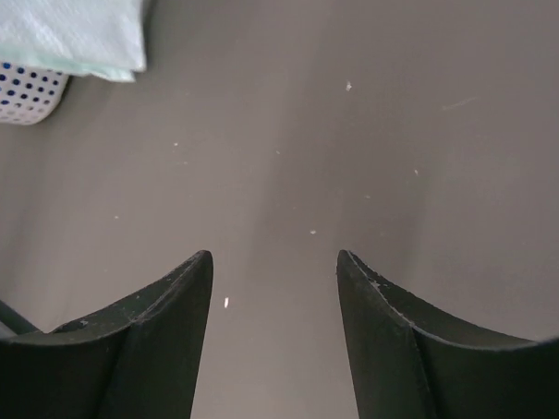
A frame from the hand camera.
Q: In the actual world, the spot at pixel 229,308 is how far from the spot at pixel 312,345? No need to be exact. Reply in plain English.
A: Roughly 71 mm in a straight line.
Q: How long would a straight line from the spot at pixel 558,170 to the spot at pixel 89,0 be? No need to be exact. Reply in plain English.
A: approx 368 mm
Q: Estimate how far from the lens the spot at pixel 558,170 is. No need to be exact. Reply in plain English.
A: The spot at pixel 558,170 sits about 199 mm away.
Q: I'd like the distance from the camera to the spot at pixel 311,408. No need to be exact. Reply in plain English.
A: Close to 247 mm.
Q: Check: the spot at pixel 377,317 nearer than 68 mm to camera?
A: No.
